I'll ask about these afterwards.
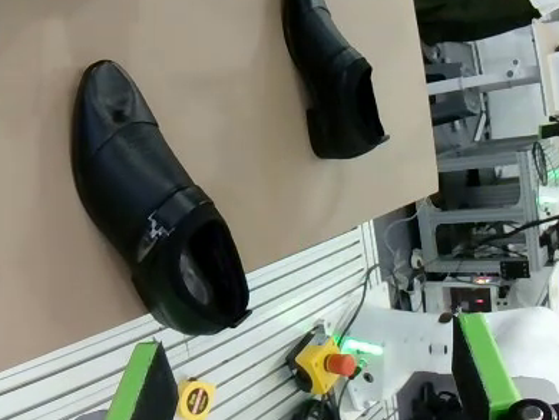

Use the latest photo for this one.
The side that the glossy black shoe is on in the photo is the left.
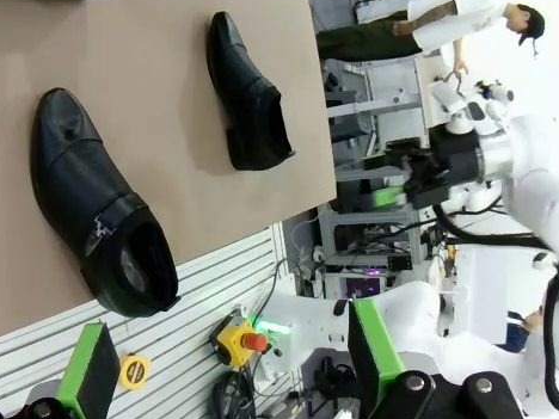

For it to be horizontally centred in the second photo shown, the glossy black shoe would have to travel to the right.
